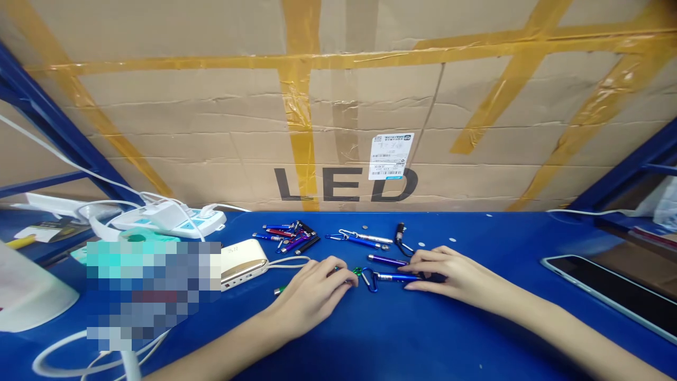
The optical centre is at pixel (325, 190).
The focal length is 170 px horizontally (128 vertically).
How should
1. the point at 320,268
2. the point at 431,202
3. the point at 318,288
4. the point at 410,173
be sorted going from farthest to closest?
the point at 431,202, the point at 410,173, the point at 320,268, the point at 318,288

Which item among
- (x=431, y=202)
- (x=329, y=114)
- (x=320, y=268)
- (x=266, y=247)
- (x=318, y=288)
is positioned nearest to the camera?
(x=318, y=288)

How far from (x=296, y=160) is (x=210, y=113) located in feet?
0.607

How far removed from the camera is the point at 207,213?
397mm

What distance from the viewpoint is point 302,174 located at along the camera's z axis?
39.1cm

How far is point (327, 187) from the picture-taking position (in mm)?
408

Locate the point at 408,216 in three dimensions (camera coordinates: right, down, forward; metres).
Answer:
(0.210, 0.086, 0.421)

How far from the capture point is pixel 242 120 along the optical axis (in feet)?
1.009

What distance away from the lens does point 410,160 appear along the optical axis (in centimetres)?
35.0

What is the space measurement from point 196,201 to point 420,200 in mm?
586

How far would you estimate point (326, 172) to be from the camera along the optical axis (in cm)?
38.4

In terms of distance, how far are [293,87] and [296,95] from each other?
0.015m

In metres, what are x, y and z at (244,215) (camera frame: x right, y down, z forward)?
(-0.220, 0.088, 0.456)

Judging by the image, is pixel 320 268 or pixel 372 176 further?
pixel 372 176

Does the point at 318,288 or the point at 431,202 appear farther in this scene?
the point at 431,202

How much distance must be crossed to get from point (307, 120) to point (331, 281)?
0.332 meters

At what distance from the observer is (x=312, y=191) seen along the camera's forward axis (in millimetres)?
419

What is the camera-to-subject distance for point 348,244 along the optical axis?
1.085 feet

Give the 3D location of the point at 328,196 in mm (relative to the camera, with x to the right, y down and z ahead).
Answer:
(9, 18, 426)

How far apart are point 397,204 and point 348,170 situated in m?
0.180

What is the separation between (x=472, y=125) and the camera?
297 millimetres

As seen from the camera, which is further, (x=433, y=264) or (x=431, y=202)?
(x=431, y=202)

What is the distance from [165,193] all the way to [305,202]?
0.360m
